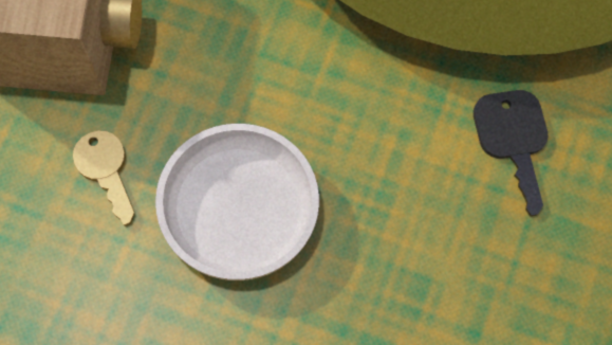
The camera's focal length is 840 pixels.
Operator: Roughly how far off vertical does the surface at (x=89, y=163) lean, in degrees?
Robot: 90 degrees
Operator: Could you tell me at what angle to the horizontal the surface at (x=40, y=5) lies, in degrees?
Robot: 0 degrees
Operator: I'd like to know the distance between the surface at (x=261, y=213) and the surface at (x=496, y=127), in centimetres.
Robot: 10.1 centimeters
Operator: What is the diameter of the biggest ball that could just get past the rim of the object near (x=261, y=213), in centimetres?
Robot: 5.6 centimeters
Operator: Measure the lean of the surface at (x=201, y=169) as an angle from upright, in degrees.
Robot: 89 degrees
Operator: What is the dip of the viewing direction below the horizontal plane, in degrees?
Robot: 70 degrees
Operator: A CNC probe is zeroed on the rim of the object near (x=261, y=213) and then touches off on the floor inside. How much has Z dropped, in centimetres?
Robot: 1.0 centimeters
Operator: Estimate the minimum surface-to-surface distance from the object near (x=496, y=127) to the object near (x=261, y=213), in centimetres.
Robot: 7.1 centimeters
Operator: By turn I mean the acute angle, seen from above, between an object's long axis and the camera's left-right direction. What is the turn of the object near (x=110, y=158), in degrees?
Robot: 56 degrees
